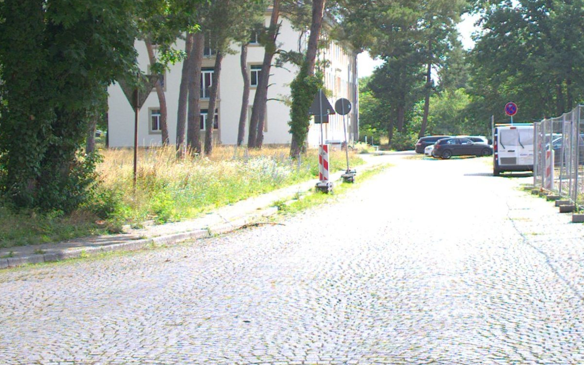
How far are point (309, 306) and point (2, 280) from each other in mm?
5639

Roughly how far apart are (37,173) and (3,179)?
927 mm

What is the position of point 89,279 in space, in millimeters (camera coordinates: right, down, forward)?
(-2302, 1099, 18991)

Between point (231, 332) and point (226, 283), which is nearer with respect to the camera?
point (231, 332)

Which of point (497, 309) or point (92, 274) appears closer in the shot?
point (497, 309)

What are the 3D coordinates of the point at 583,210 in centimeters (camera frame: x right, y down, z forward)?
(541, 52, 3071)

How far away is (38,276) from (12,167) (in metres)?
8.87

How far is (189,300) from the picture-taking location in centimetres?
1588

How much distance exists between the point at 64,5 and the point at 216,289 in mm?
9430

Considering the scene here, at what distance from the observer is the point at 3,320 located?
14639 mm

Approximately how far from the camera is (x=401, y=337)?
12.7 m

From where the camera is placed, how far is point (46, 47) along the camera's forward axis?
87.7ft

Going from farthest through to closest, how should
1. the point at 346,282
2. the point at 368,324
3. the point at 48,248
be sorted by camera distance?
the point at 48,248 > the point at 346,282 > the point at 368,324

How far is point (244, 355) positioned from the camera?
11.8 metres

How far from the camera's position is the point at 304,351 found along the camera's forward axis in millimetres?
11882

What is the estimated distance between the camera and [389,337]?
41.8 ft

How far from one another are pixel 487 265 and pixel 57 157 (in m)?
10.8

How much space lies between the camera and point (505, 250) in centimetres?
2151

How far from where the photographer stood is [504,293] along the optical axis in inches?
630

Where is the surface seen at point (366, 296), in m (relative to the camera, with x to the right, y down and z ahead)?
(0.72, 1.10, 16.12)

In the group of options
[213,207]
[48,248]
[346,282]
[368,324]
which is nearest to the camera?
[368,324]

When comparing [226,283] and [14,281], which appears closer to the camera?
[226,283]

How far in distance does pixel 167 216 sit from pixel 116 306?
14.4 m
